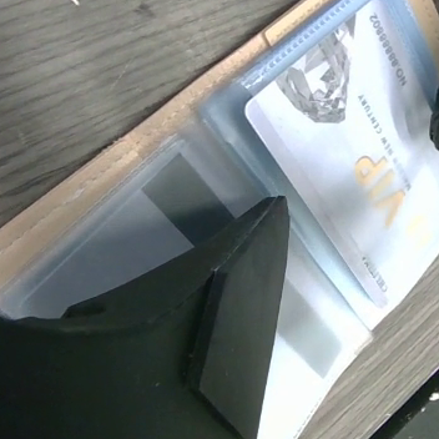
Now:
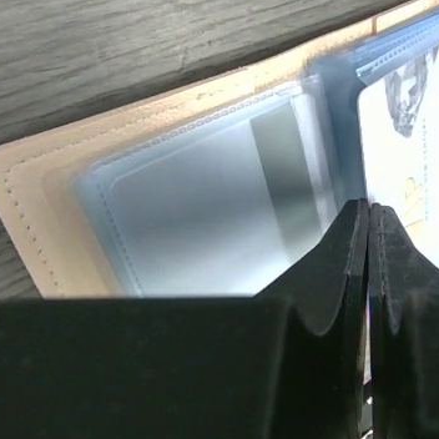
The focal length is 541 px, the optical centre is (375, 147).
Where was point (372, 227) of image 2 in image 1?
moved
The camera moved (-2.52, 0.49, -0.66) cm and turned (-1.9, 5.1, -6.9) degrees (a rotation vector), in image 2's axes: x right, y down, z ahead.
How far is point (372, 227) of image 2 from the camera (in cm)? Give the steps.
Same point in image 1: it moved, so can't triangulate
Depth by eye ≈ 12.0 cm
